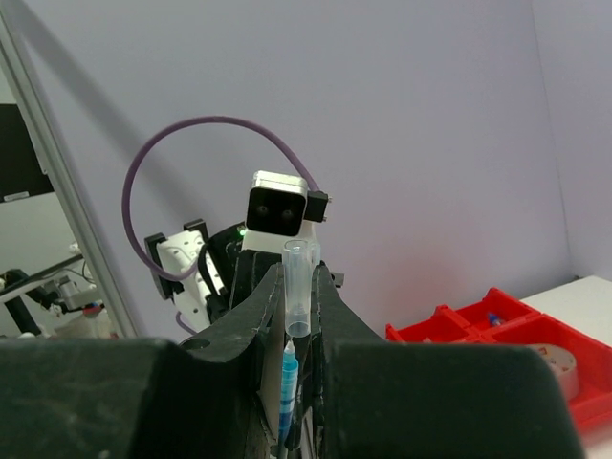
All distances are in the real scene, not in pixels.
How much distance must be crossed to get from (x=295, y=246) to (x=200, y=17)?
2.370 ft

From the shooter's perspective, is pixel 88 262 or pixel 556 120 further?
pixel 556 120

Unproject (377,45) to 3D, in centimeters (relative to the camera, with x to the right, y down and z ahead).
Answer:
(12.8, -37.0, 76.1)

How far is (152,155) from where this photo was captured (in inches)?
28.79

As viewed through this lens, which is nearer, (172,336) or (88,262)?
(88,262)

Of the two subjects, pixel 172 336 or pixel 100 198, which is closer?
pixel 100 198

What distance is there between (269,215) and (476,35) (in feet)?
2.464

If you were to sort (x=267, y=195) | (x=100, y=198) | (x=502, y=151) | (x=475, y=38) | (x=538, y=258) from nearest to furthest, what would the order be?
1. (x=267, y=195)
2. (x=100, y=198)
3. (x=475, y=38)
4. (x=502, y=151)
5. (x=538, y=258)

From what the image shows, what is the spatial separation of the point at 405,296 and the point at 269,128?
480 mm

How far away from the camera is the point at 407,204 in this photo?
82.6 centimetres

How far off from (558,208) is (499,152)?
21.2cm

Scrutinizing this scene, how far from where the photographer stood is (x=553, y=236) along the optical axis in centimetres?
89.6

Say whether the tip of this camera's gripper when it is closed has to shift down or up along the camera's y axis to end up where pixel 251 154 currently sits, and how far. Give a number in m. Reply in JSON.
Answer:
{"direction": "up", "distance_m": 0.166}

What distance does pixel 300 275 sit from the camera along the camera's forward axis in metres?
0.141

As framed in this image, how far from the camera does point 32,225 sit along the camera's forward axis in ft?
5.805

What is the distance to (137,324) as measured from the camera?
784 millimetres

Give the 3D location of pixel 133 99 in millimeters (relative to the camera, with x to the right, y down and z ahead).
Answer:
(-346, -243, 711)

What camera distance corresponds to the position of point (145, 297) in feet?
2.551

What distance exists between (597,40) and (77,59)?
95.7cm

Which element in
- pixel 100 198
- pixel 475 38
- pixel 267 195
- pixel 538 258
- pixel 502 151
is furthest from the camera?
pixel 538 258

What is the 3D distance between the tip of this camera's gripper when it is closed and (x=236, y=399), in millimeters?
91

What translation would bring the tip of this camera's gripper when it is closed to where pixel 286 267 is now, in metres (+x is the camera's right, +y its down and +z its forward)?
(-0.005, -0.004, -0.008)

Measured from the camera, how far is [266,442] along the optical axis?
93 millimetres

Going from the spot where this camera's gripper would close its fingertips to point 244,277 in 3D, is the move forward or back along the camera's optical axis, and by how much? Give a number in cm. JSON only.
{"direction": "forward", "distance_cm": 11.6}

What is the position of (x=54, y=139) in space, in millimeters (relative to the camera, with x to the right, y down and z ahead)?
(-491, -166, 703)

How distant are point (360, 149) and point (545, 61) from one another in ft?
1.483

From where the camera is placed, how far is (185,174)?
2.449ft
